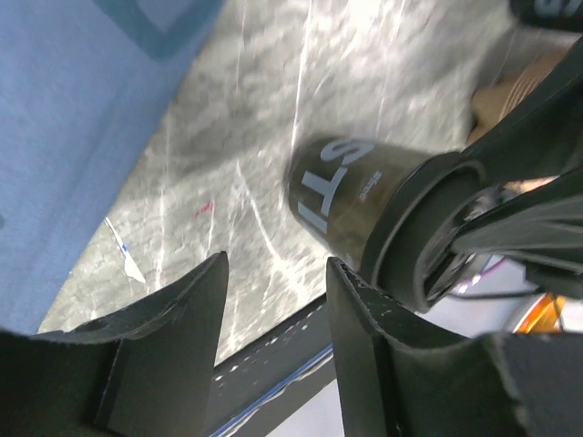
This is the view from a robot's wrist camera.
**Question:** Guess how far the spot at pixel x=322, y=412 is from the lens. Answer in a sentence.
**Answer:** In this image, the depth of the spot at pixel x=322, y=412 is roughly 402 mm.

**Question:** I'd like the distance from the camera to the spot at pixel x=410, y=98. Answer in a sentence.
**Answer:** The camera depth at the spot at pixel x=410, y=98 is 273 mm.

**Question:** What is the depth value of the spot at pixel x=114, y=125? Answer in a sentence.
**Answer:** Seen from the camera, the spot at pixel x=114, y=125 lies at a depth of 159 mm.

